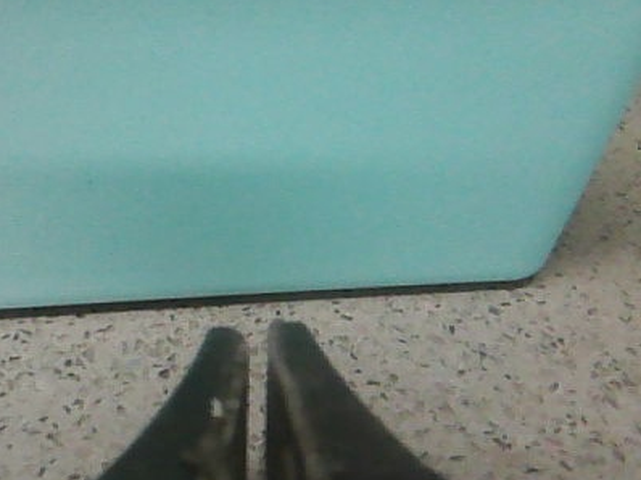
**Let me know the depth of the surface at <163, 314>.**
0.187 m

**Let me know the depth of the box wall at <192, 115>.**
0.148 m

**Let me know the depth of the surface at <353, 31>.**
0.143 m

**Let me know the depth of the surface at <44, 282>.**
0.172 m

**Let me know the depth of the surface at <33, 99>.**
0.138 m

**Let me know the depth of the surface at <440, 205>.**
0.179 m

